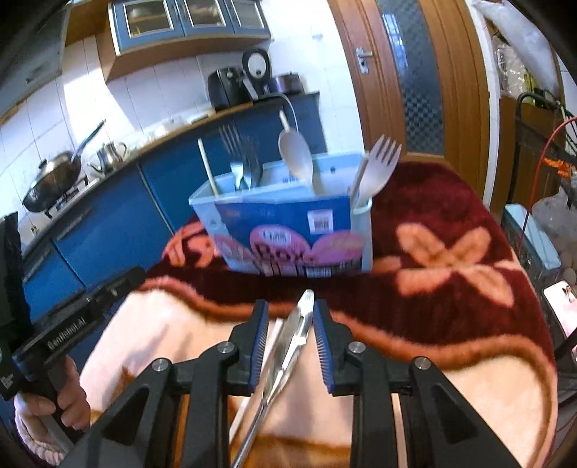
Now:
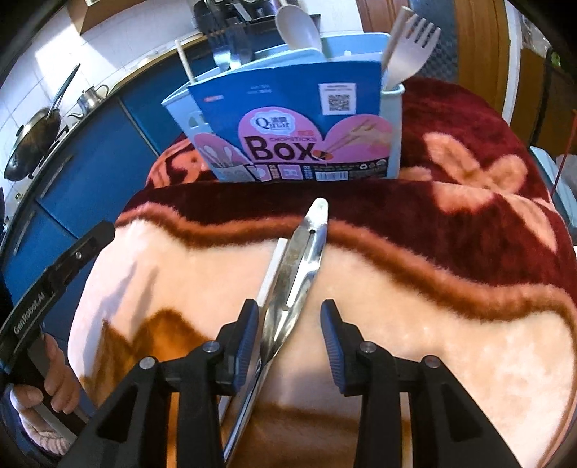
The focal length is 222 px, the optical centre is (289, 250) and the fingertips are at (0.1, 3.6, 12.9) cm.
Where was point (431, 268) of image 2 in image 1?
[389, 339]
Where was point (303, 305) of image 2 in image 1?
[294, 367]
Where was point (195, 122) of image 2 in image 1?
[215, 223]
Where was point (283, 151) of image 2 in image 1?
[282, 256]
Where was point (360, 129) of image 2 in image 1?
[337, 242]
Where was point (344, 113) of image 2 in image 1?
[325, 231]
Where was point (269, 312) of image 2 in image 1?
[270, 371]
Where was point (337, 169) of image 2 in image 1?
[322, 268]
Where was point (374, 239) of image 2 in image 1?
[347, 321]
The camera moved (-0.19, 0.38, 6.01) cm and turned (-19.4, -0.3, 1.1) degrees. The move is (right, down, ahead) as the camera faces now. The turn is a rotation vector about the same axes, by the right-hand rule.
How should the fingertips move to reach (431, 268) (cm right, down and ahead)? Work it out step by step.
Match in image 1: (389, 339)
Lens distortion: too large to triangulate
Depth ≈ 11.5 cm
Right of the camera ≈ 8.7 cm
Down from the camera ≈ 1.1 cm
Offset = (right, down, depth) - fingertips = (8.7, 1.1, 11.5) - (0.1, 3.6, 12.9) = (8.6, -2.5, -1.4) cm
Between the fingers? no
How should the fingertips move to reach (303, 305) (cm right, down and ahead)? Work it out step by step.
Match in image 1: (294, 367)
Lens distortion: too large to triangulate
Depth ≈ 12.7 cm
Right of the camera = (x - centre x) * depth / focal length = (303 - 289) * 12.7 / 222 = 0.8 cm
Down from the camera = (y - centre y) * depth / focal length = (305 - 250) * 12.7 / 222 = 3.1 cm
Offset = (right, down, depth) - fingertips = (0.8, 3.1, 12.7) - (0.1, 3.6, 12.9) = (0.7, -0.5, -0.2) cm
Between the fingers? yes
